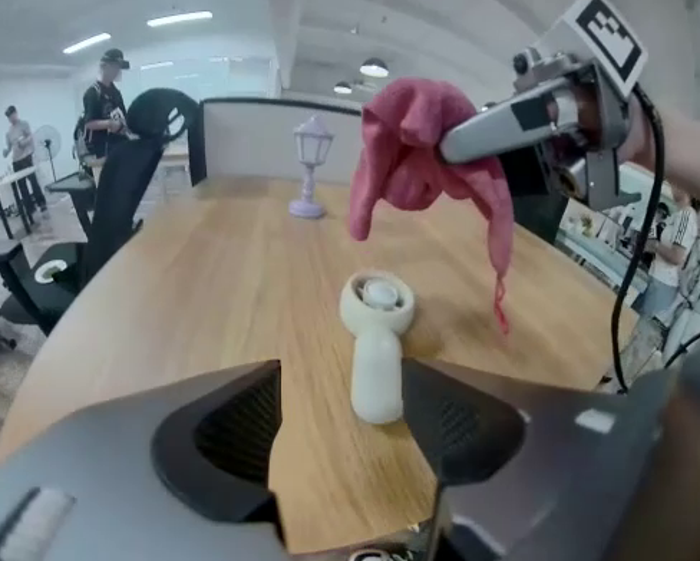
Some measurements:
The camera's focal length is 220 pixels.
> Give me the direct distance from the cloth at (415, 168) to point (431, 243). Measure in centimeters.
31.8cm
> Tell me the distance from the camera to the small cream hand fan. Measure in centimeters.
17.6cm
